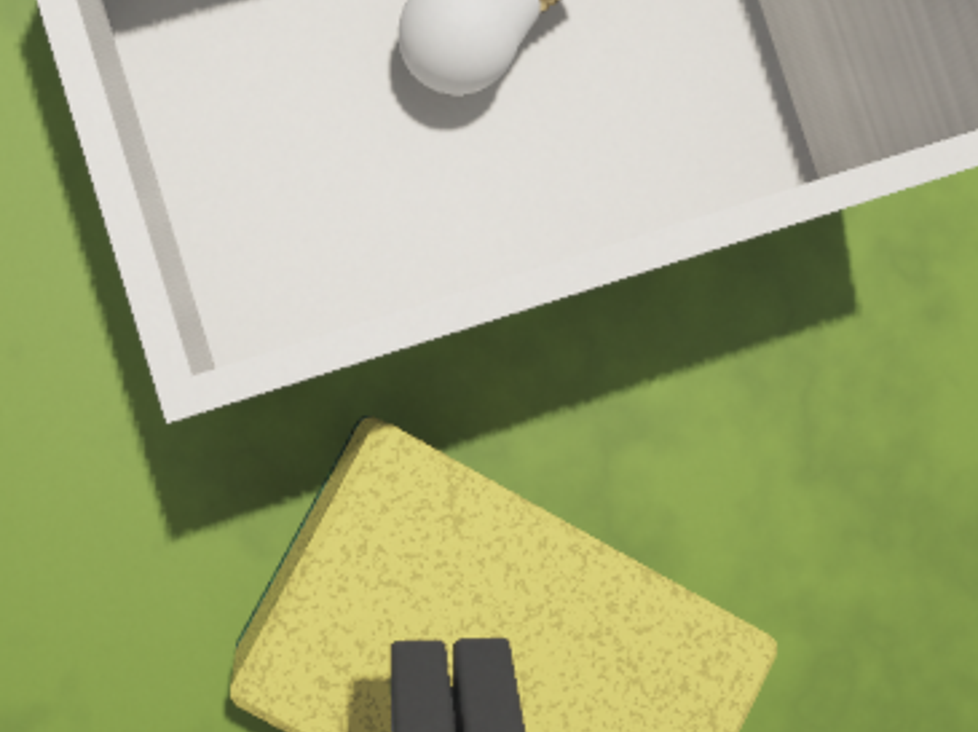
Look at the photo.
TCP lateral offset to the bulb - 0.013 metres to the right
the bin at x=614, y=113 depth along approach from the fingertips - 0.112 metres
gripper-closest of the sponge and the point at x=676, y=282 - the sponge
end effector lateral offset to the bin - 0.045 metres to the right
remaining TCP advance to the bulb - 0.098 metres
